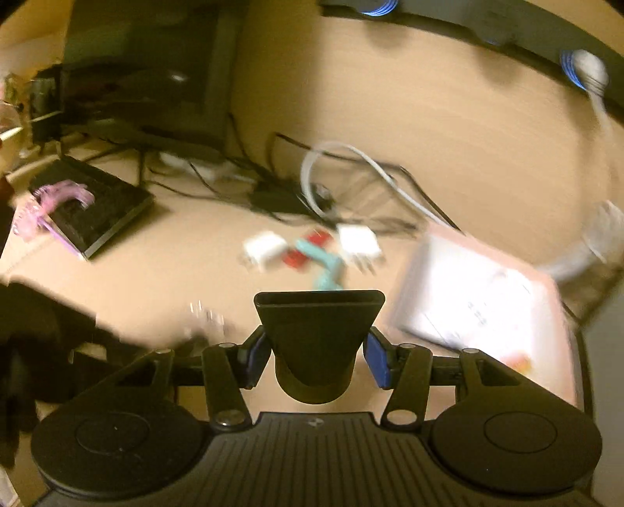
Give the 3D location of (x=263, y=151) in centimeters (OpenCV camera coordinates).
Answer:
(-9.1, -20.0, 48.5)

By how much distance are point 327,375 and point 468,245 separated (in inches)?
11.16

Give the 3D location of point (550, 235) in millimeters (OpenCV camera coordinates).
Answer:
(326, -40, 310)

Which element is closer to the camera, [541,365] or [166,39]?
[541,365]

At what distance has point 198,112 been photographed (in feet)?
1.056

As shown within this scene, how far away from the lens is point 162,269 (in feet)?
1.029

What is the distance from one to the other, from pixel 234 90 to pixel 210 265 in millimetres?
331

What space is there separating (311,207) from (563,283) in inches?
14.85

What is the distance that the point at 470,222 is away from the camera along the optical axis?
369 mm

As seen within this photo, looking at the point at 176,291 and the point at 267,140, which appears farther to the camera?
the point at 267,140

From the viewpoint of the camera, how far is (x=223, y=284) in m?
0.310

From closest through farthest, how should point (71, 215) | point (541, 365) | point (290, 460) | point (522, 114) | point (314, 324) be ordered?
point (290, 460) < point (314, 324) < point (541, 365) < point (522, 114) < point (71, 215)

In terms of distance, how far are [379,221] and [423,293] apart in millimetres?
153

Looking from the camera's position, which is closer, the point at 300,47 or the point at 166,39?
the point at 166,39

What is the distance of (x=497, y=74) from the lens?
0.249m

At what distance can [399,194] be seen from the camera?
1.337ft

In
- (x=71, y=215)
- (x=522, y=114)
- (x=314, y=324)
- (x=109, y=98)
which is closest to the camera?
(x=314, y=324)

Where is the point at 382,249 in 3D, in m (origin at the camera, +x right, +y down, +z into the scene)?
(0.092, -0.021, 0.398)

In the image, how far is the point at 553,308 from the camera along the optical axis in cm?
25.9

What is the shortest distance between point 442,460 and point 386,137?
1.313 ft

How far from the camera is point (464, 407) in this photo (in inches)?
2.25

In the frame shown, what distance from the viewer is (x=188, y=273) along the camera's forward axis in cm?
31.4

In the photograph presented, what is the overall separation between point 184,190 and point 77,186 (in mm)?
198
